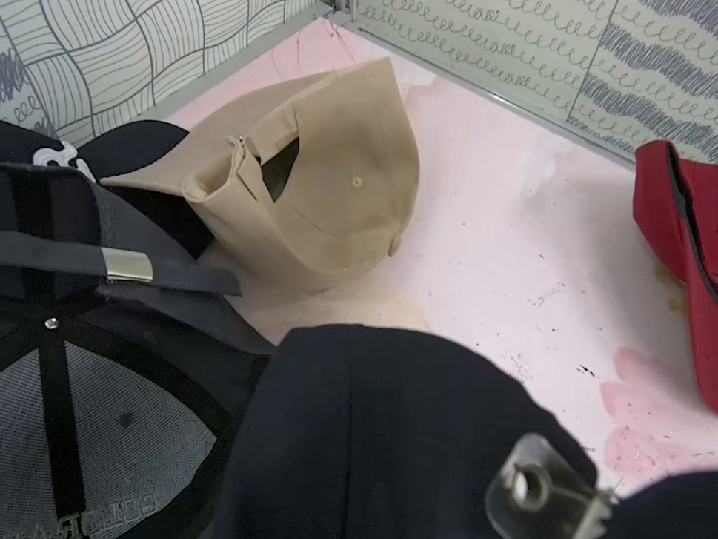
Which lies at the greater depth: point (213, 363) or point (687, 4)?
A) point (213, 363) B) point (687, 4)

B) point (687, 4)

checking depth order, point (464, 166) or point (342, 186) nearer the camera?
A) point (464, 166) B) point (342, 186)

B) point (342, 186)

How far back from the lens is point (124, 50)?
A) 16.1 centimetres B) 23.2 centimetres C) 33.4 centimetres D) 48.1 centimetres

D) 48.1 centimetres

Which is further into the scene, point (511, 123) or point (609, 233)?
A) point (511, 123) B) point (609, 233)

A) point (511, 123)

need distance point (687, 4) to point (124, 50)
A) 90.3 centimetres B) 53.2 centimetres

B) 53.2 centimetres

